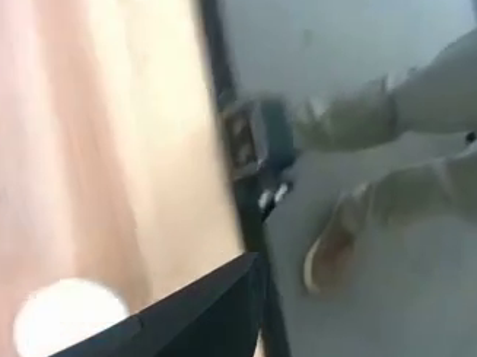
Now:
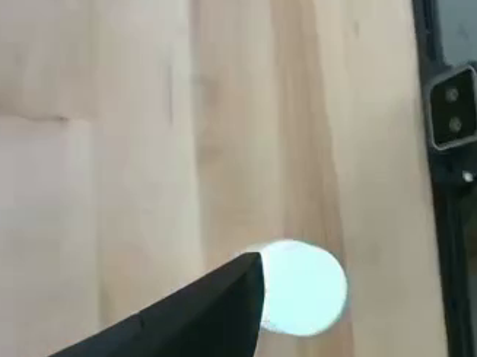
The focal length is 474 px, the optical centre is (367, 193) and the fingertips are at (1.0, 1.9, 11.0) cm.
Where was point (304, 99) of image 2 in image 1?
[89, 142]
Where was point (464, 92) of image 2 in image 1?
[246, 126]
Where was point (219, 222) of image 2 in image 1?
out of view
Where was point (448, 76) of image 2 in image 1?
[235, 109]
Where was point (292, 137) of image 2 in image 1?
[78, 179]
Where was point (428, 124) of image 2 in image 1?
[226, 150]
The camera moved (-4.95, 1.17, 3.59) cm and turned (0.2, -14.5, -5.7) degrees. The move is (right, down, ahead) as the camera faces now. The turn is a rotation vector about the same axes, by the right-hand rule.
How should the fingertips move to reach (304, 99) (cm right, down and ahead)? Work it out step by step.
Match in image 1: (89, 142)
Lens distortion: small
Without the rotation = (89, 142) rotated by (-0.2, 14.5, 5.7) degrees = (237, 130)
Shift in x = 237 − 304 = -67 px
Pixels from centre = 237 − 367 = -130 px
Depth = (focal length × move right − pixels from centre × move ahead) / shift = (474 × (-4.95) − (-130) × 3.59) / (-67) = (-2346.3 − (-466.7)) / (-67) = -1879.6 / (-67) = 28.1 cm
Right of the camera = (x − centre x) × depth / focal length = (304 − 367) × 28.1 / 474 = -3.7 cm
Down from the camera = (y − centre y) × depth / focal length = (99 − 193) × 28.1 / 474 = -5.6 cm
Offset = (right, down, depth) − fingertips = (-3.7, -5.6, 28.1) − (1.0, 1.9, 11.0) = (-4.7, -7.5, 17.1) cm
Between the fingers? no
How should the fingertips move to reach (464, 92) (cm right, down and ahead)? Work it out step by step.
Match in image 1: (246, 126)
Lens distortion: small
Without the rotation = (246, 126) rotated by (-0.2, 14.5, 5.7) degrees = (375, 124)
Shift in x = 375 − 464 = -89 px
Pixels from centre = 375 − 367 = 8 px
Depth = (focal length × move right − pixels from centre × move ahead) / shift = (474 × (-4.95) − 8 × 3.59) / (-89) = (-2346.3 − 28.72) / (-89) = -2375.02 / (-89) = 26.7 cm
Right of the camera = (x − centre x) × depth / focal length = (464 − 367) × 26.7 / 474 = 5.5 cm
Down from the camera = (y − centre y) × depth / focal length = (92 − 193) × 26.7 / 474 = -5.7 cm
Offset = (right, down, depth) − fingertips = (5.5, -5.7, 26.7) − (1.0, 1.9, 11.0) = (4.5, -7.6, 15.7) cm
Between the fingers? no
